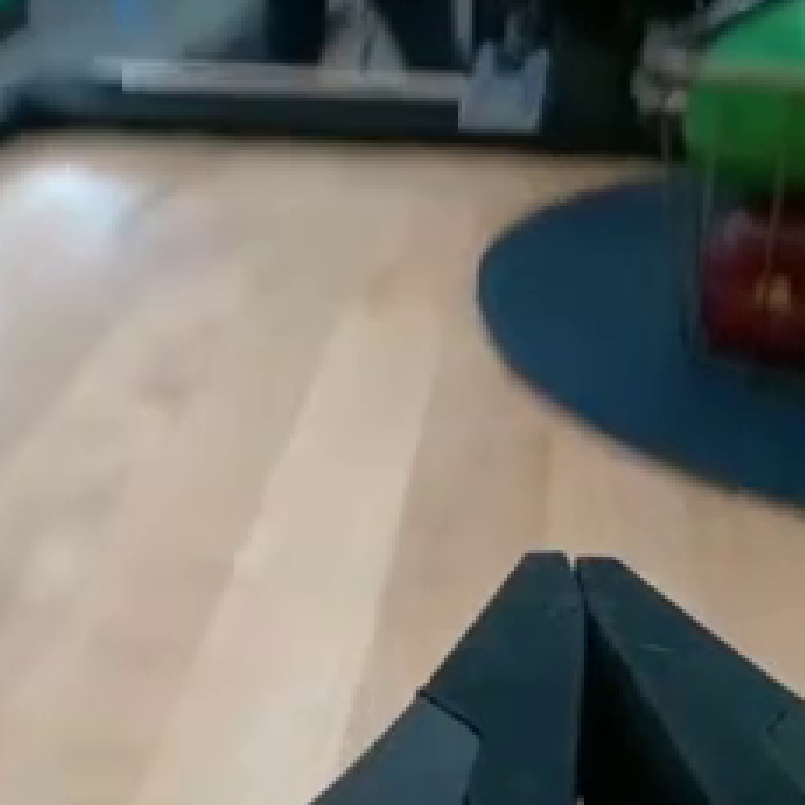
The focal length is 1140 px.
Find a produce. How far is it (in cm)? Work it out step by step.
Pixel: (764, 134)
Edge pixels: (789, 3), (799, 177)
Apparent span = sqrt((799 - 789)^2 + (177 - 3)^2) = 174 px
True span: about 6.1 cm
Distance = focal length * true span / apparent span = 1140 * 6.1 / 174 = 40.0 cm
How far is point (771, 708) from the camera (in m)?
0.074
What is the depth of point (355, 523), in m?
0.364
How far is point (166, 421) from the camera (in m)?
0.416
